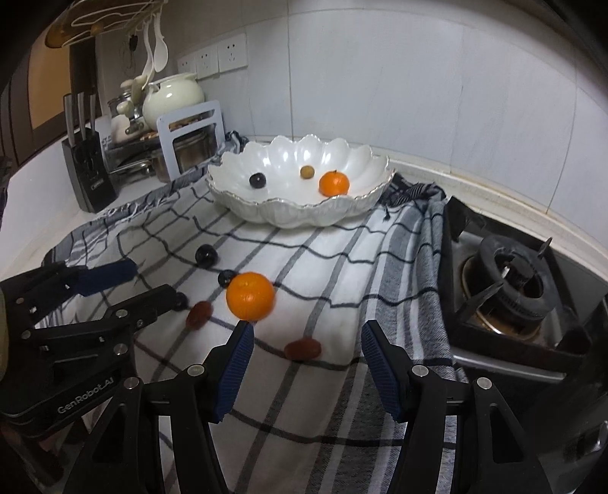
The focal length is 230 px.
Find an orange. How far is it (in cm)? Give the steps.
Pixel: (250, 292)
Opposite edges: (244, 273), (256, 320)
Span in the image = √((256 - 244)² + (320 - 273)²) = 49 px
True span ≈ 4.3 cm
Depth = focal length · true span / span in the image = 230 · 4.3 / 49 = 20.2 cm
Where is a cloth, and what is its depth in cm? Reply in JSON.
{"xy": [309, 428], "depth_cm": 13.7}
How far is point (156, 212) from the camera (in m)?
0.351
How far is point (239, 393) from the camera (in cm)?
15.8
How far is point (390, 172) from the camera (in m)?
0.293
